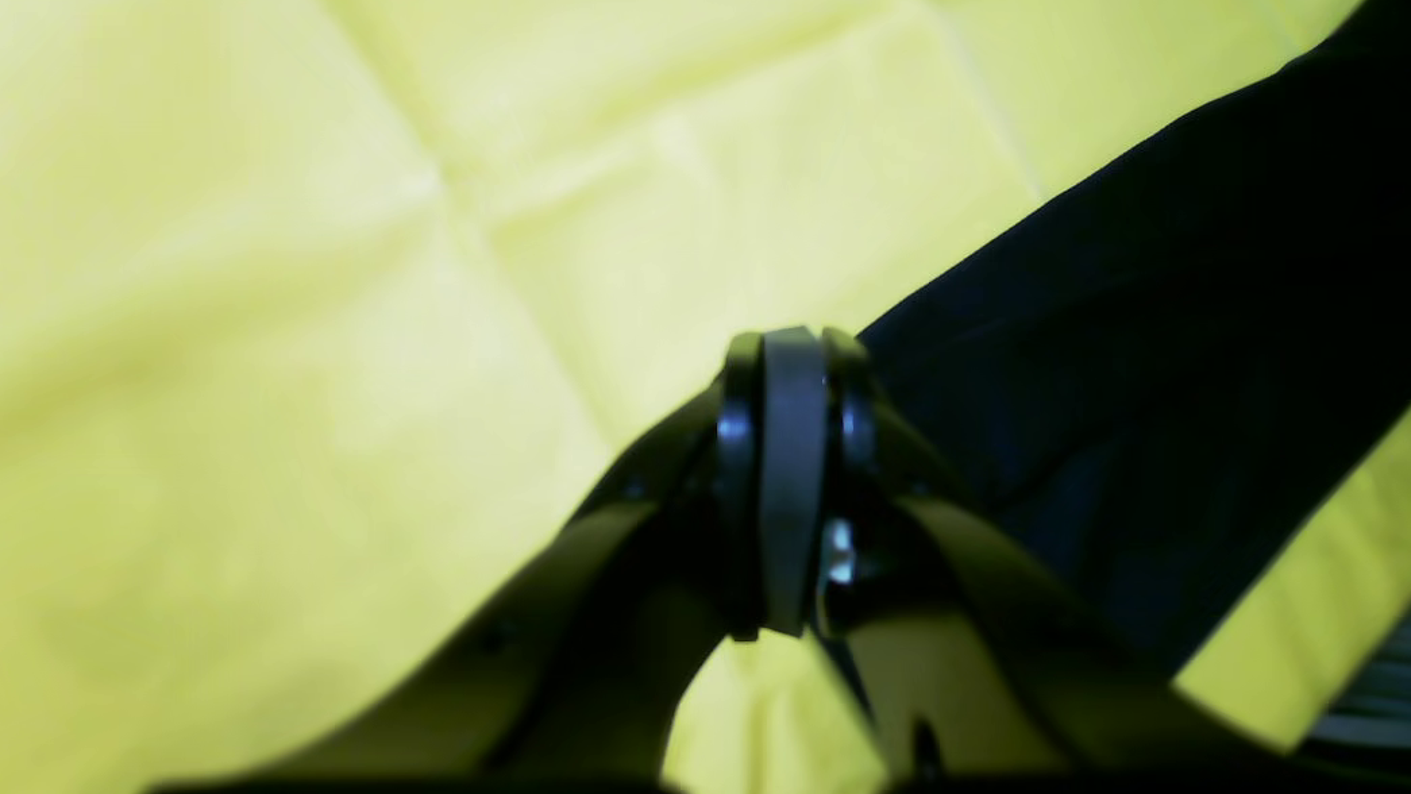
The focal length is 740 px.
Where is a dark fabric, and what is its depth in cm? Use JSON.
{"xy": [1172, 353], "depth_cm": 34.1}
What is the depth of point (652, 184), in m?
0.284
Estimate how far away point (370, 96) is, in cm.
25.6
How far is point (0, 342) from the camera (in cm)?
21.2
